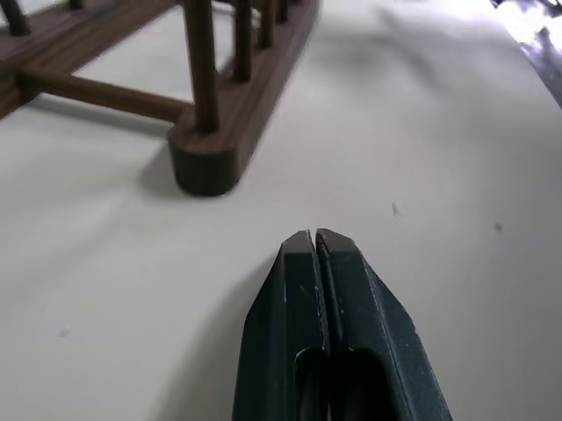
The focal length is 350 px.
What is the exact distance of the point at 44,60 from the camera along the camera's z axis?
155 millimetres

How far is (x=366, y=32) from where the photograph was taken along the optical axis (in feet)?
0.831

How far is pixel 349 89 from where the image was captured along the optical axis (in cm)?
19.1

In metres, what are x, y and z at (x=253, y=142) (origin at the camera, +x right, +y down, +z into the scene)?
(-0.011, -0.028, 0.140)

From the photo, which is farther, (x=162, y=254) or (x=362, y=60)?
(x=362, y=60)

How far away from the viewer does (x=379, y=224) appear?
123mm

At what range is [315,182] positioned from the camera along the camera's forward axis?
135mm

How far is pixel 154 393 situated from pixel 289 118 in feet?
0.414

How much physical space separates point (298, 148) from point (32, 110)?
0.117 m

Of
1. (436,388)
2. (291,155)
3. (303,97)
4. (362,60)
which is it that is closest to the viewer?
(436,388)

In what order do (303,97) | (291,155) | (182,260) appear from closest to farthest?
1. (182,260)
2. (291,155)
3. (303,97)

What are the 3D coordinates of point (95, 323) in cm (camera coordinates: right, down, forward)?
(-4.8, 2.9, 8.9)

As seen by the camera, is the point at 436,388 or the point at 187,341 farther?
the point at 187,341

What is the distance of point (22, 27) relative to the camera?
15.2 centimetres

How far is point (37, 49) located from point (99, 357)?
143 millimetres

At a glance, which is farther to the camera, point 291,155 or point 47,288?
point 291,155

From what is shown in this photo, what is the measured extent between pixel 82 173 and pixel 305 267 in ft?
0.317

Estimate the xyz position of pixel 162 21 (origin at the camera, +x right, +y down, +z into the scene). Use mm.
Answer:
(-79, -128, 229)

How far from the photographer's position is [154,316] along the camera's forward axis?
0.092 meters

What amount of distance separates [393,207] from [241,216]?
5.7cm

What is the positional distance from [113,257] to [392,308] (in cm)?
8.1

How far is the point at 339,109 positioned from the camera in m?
0.175

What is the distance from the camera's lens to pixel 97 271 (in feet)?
0.327
